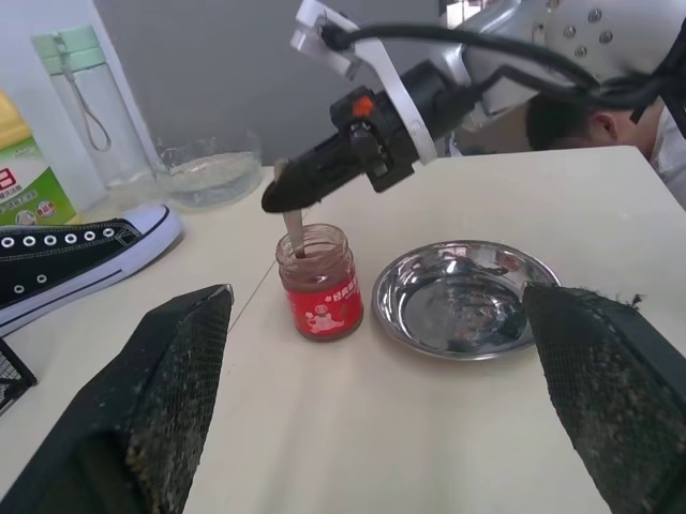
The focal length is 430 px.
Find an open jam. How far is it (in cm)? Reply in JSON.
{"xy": [318, 281], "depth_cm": 30.3}
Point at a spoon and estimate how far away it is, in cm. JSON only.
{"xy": [295, 229], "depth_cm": 31.5}
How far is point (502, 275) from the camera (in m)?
0.35
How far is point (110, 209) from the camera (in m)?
0.66
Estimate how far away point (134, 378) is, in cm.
6.1
